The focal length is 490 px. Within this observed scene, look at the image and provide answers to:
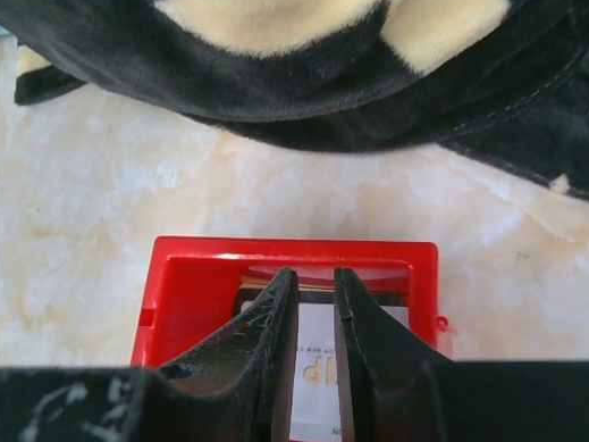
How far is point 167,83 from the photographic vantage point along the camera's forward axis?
0.723ft

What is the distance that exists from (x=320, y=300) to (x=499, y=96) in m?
0.133

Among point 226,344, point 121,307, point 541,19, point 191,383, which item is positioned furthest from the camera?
point 121,307

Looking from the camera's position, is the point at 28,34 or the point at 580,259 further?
the point at 28,34

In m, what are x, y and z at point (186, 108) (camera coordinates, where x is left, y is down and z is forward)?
(0.052, -0.055, 0.242)

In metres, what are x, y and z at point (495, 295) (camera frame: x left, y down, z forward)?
(-0.097, 0.036, 0.231)

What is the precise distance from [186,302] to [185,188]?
0.117 m

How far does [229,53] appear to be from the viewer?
0.594 ft

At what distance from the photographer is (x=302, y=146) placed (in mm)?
279

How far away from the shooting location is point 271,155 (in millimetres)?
299

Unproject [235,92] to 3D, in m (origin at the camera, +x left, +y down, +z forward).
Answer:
(0.025, -0.055, 0.212)

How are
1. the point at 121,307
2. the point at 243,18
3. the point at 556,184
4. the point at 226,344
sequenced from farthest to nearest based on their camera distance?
the point at 121,307 > the point at 556,184 > the point at 243,18 > the point at 226,344

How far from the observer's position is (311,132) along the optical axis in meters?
0.263

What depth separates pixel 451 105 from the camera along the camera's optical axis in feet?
0.763

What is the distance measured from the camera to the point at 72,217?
342 millimetres

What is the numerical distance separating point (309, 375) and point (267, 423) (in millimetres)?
142

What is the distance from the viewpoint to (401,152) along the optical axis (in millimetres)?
270

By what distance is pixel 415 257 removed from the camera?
17.3 cm

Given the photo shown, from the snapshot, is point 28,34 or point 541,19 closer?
point 541,19

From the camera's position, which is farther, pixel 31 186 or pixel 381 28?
pixel 31 186

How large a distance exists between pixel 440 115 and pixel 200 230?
0.155m

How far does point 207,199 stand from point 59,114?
0.155 m

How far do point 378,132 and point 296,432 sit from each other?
0.488 ft
